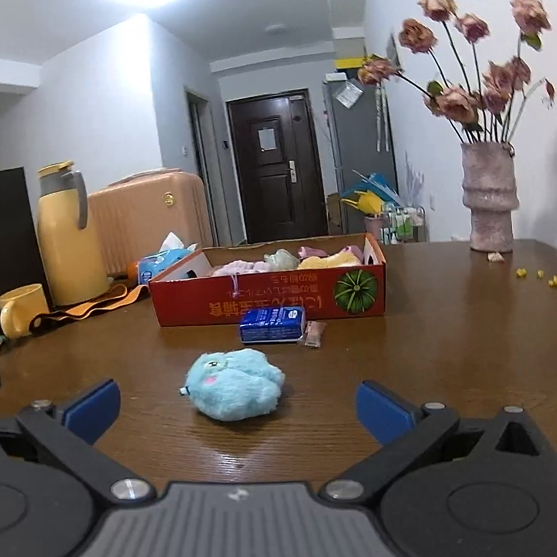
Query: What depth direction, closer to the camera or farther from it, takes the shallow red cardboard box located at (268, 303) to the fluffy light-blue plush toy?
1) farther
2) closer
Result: 2) closer
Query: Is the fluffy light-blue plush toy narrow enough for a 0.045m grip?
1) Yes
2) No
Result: 2) No
